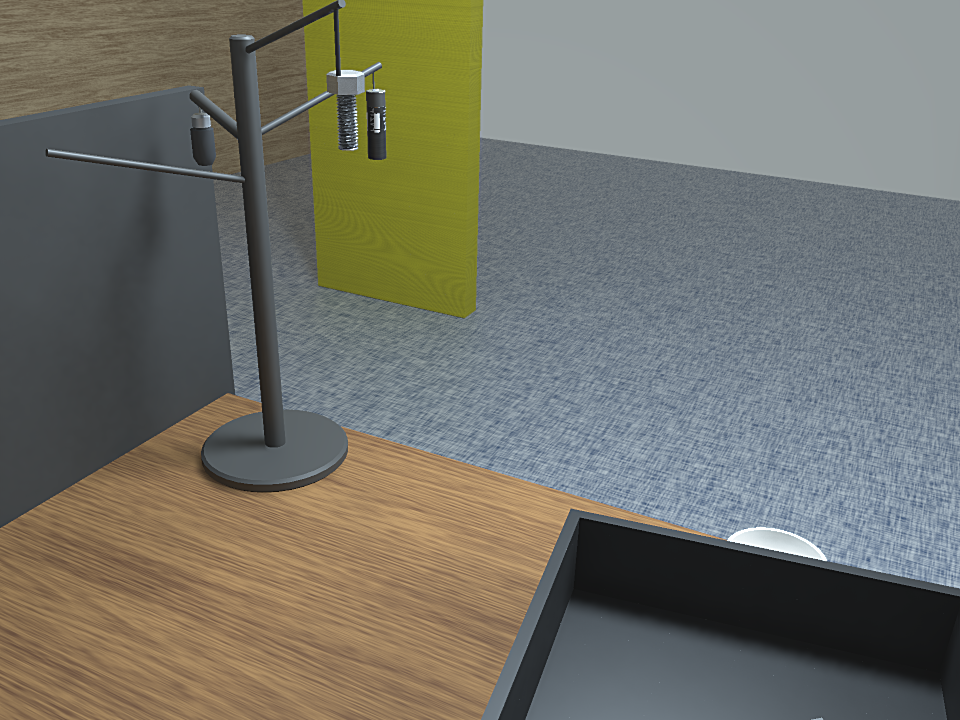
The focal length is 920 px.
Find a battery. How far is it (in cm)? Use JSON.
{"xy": [376, 124], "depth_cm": 88.6}
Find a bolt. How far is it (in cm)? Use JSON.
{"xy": [346, 104], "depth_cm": 70.3}
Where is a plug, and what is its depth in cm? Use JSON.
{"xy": [202, 139], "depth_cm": 86.1}
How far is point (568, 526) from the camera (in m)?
0.72
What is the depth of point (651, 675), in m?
0.68
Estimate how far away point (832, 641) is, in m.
0.71
